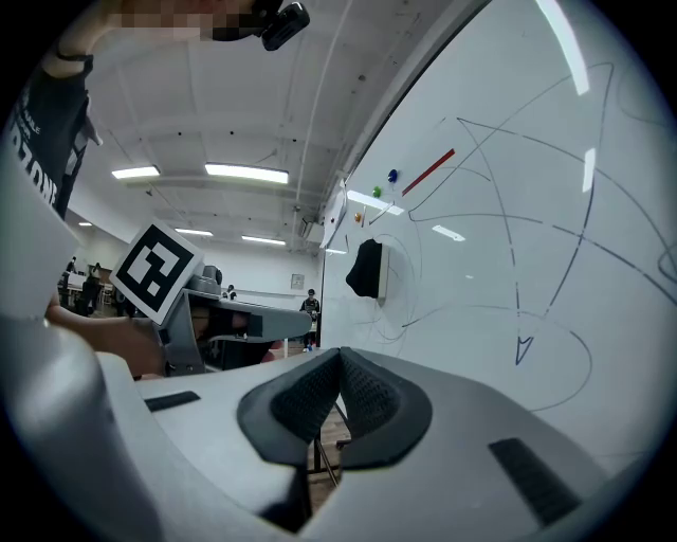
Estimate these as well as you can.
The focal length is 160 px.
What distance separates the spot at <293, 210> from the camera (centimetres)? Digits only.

347

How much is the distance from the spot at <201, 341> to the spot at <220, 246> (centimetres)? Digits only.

643

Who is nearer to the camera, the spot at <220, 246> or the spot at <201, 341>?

spot at <201, 341>

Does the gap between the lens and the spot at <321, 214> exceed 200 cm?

yep

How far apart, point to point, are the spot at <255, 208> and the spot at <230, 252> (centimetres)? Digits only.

249

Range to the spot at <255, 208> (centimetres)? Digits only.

356

